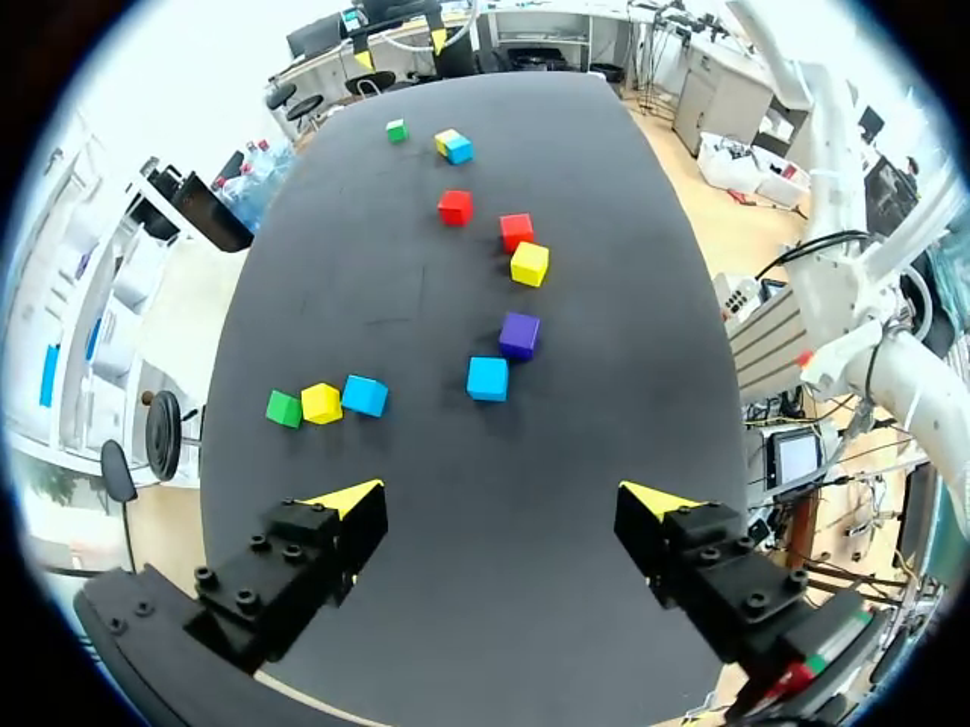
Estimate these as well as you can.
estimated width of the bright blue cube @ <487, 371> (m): 0.033
